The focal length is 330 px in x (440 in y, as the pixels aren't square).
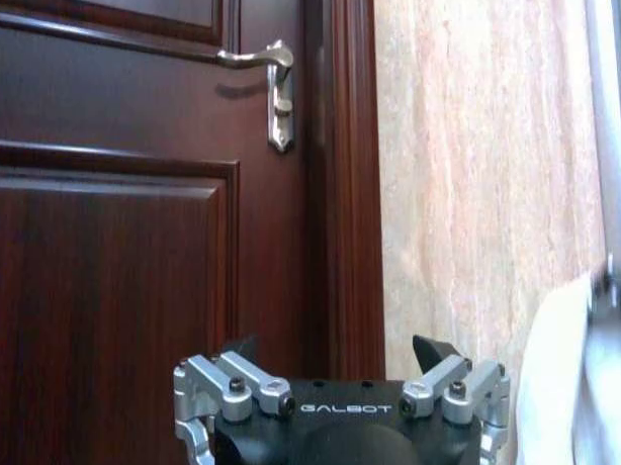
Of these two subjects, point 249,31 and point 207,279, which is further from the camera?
point 249,31

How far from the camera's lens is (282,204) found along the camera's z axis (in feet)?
1.834

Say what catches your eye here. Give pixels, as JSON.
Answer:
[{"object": "towel", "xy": [552, 381]}]

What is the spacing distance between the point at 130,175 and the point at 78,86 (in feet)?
0.398

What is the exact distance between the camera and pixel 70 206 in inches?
18.80

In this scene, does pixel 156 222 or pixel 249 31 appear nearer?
pixel 156 222

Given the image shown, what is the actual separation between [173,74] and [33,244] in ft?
0.880

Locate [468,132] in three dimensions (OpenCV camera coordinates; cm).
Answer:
(27.4, -12.9, 55.9)

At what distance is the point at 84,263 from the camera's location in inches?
18.77

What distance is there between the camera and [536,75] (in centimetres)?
61.7

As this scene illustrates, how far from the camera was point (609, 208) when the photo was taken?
2.033 ft

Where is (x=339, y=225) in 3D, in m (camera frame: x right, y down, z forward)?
(0.043, -0.008, 0.474)

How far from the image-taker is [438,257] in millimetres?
518

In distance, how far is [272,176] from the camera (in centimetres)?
55.9

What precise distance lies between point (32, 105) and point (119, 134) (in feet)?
0.367

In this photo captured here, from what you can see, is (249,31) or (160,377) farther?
(249,31)

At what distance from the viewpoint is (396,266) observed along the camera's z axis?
1.630ft

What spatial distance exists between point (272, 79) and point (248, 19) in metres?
0.090
